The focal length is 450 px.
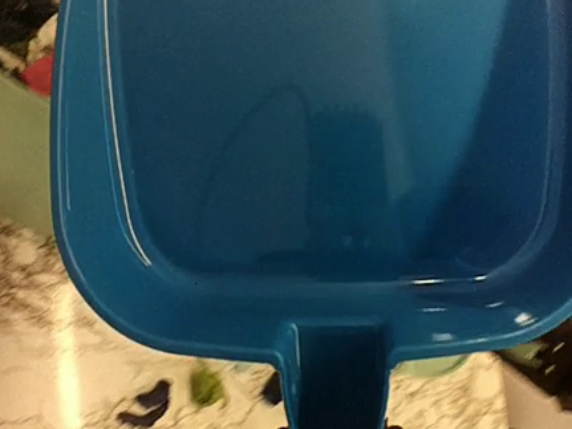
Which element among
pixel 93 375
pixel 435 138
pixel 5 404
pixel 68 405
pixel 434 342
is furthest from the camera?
pixel 93 375

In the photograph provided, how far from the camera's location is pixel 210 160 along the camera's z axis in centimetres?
10.1

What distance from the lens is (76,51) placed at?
8.9cm

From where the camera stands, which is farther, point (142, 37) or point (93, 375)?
point (93, 375)

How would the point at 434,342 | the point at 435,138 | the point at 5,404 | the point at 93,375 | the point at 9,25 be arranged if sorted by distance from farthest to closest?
1. the point at 93,375
2. the point at 5,404
3. the point at 9,25
4. the point at 435,138
5. the point at 434,342

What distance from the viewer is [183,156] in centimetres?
10.2

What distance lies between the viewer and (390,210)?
0.096m

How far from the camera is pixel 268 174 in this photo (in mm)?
100

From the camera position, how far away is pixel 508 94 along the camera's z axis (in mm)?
90

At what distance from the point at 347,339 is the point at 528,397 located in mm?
936

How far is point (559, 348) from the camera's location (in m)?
0.302

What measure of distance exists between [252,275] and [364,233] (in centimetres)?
2.7

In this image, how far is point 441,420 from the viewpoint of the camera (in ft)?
2.115

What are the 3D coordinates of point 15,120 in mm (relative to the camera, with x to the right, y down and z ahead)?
(-135, -46, 192)

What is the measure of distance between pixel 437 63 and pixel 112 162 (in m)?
0.078

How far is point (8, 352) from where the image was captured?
33.2cm

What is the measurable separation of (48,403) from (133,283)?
340 mm

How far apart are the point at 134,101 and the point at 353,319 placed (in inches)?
2.77

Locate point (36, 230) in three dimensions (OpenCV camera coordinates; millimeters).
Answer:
(-228, 14, 366)

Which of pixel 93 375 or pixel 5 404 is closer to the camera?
pixel 5 404

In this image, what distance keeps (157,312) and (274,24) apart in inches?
2.68

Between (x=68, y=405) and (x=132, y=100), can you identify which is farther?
(x=68, y=405)

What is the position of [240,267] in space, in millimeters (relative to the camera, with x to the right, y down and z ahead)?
(-10, 12, 102)
